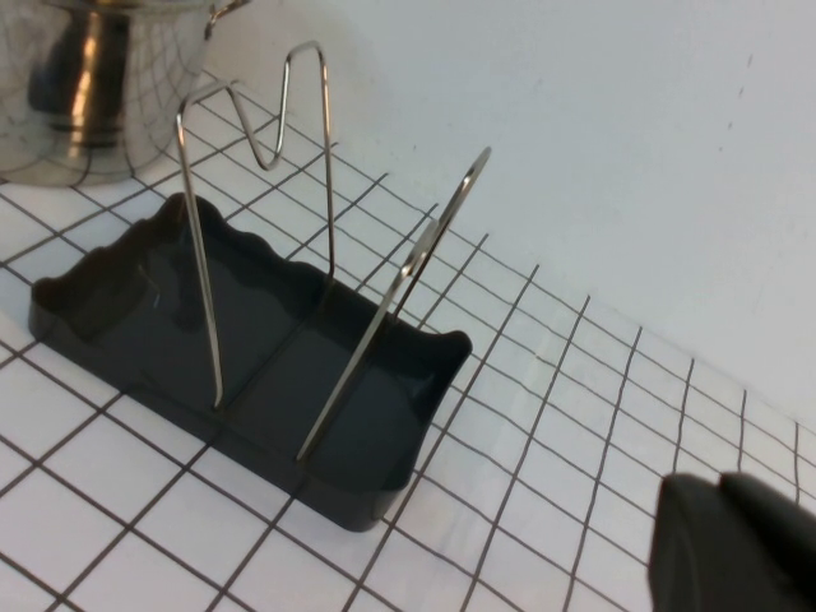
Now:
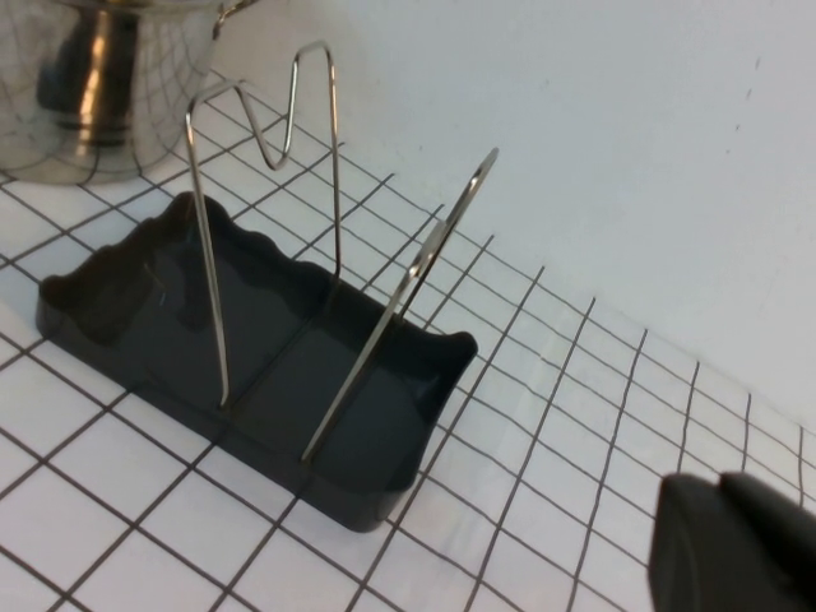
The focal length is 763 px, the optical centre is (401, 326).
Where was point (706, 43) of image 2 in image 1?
[698, 41]
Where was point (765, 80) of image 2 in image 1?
[757, 77]
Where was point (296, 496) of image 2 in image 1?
[291, 496]
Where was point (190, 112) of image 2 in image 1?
[181, 113]
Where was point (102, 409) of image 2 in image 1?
[96, 411]
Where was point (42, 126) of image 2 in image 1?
[34, 128]
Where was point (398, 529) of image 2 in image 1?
[394, 528]
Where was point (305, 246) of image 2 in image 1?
[299, 246]
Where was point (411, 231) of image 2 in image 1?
[405, 230]
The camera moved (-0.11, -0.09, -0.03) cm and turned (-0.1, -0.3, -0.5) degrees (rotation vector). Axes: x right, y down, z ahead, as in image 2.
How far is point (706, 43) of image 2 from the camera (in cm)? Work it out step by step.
Same point in image 1: (698, 41)
Lens distortion: small
Corrected for the turn = (698, 41) rotated by (0.1, 0.3, 0.5) degrees = (705, 42)
Parallax in x = 705 - 706 = -1 px, too small to triangulate
Depth ≈ 51.4 cm
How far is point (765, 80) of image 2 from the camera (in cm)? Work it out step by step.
Same point in image 1: (757, 77)
Lens distortion: small
Corrected for the turn = (757, 77) rotated by (0.1, 0.3, 0.5) degrees = (764, 78)
Parallax in y = 78 - 80 = -2 px, too small to triangulate
Depth ≈ 51.4 cm
